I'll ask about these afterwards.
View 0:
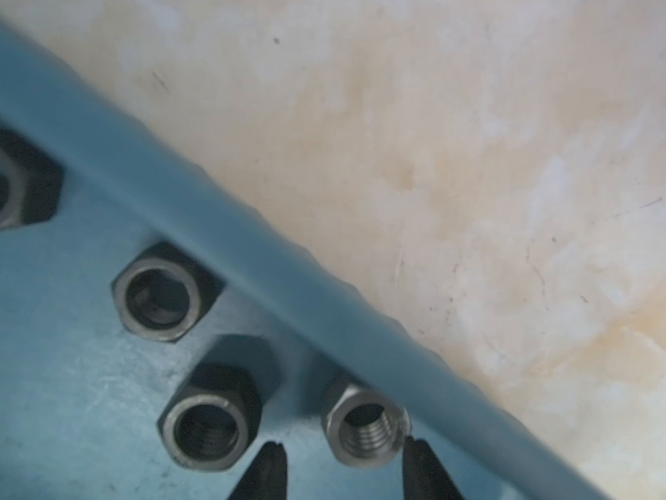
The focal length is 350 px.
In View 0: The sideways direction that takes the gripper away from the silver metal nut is right.
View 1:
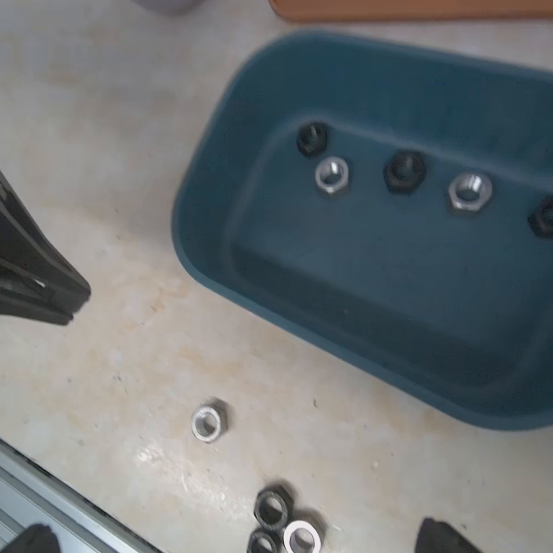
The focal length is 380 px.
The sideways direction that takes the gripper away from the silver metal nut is left.
